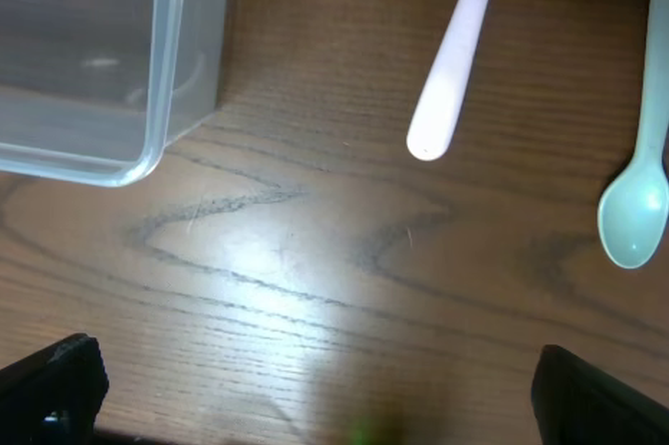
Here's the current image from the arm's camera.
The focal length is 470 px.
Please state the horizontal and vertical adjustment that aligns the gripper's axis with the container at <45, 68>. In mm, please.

left 148, then up 35

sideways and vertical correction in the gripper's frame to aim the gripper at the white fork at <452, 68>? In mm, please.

right 68, then up 39

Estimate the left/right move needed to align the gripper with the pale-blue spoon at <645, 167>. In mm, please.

right 163

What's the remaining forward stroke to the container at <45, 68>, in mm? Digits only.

191

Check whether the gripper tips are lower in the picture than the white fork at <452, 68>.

yes

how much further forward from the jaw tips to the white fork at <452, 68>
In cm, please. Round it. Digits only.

17

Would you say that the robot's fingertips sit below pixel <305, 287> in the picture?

yes

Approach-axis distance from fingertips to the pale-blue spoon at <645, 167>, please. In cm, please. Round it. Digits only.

14

